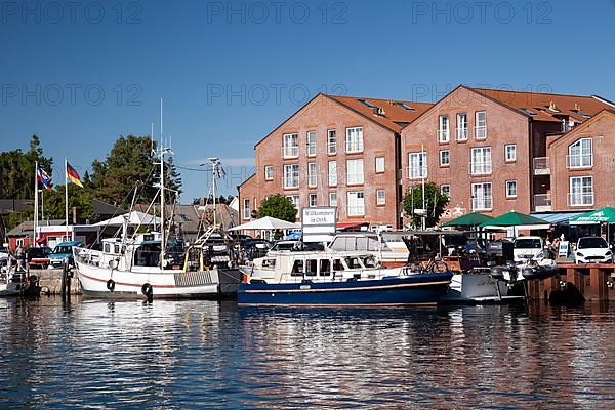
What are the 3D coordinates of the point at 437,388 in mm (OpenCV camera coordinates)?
(3418, 4849, 27922)

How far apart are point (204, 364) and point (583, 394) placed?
12.0 m

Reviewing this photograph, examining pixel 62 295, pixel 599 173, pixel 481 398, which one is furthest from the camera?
pixel 599 173

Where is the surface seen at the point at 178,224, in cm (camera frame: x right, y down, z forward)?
(-844, 131, 6950)

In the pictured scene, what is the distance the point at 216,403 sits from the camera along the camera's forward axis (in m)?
26.6

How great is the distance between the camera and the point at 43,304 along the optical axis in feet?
191

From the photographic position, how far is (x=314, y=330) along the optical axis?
41625mm

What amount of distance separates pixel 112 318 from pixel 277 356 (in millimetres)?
16359

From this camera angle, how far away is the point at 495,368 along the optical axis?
31.1 m

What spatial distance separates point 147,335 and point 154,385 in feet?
39.8

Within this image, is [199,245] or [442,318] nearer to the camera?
[442,318]

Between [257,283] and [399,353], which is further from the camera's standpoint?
[257,283]

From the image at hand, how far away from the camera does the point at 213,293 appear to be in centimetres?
5762

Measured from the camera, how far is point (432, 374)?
3023 centimetres

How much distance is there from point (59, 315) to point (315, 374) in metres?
23.8

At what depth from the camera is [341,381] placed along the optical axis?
2933 cm

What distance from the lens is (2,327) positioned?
45.7 meters

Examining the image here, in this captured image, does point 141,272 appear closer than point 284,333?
No

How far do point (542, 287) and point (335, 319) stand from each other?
37.9 ft

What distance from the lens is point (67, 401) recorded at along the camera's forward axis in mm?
27281

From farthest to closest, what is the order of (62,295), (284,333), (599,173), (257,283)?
(599,173) → (62,295) → (257,283) → (284,333)

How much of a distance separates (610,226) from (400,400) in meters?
49.4

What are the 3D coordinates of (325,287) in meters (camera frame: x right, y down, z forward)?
(0.83, 3.81, 48.94)
